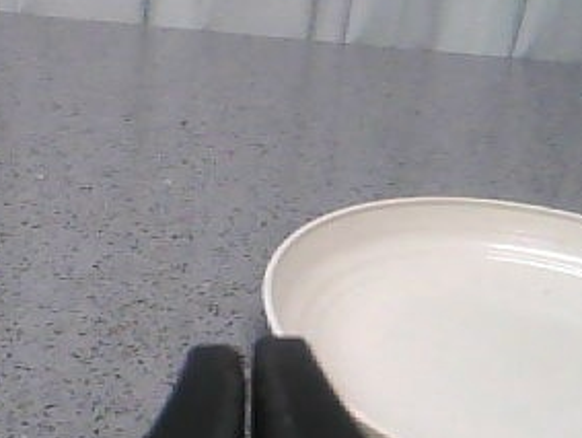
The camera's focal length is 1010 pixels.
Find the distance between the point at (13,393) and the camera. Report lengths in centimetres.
Somewhere near 33.0 cm.
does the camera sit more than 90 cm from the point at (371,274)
no
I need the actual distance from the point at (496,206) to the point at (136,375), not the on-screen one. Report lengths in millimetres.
About 179 mm, straight-line.
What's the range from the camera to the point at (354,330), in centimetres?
Estimated at 37.1 cm.
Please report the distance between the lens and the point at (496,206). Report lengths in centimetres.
44.1 cm from the camera.
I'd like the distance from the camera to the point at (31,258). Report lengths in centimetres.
Roughly 41.4 cm.
